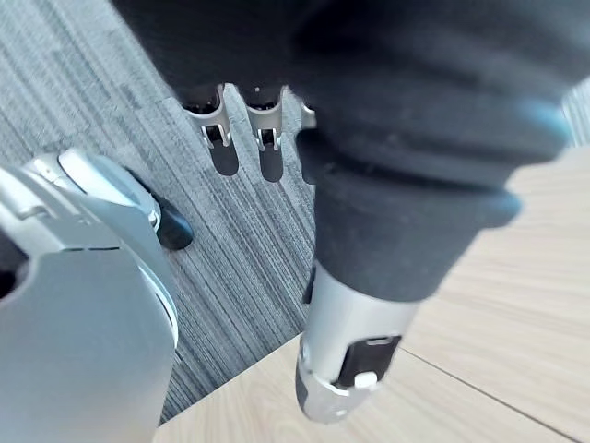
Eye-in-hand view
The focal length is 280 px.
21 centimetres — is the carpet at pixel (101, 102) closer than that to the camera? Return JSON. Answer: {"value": false}
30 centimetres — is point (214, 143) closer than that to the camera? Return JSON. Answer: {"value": true}
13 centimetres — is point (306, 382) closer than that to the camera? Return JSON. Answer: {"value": true}
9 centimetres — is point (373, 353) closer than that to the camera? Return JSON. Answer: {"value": true}
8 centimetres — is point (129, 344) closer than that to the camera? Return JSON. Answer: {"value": false}
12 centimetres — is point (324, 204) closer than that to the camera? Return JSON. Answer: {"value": true}
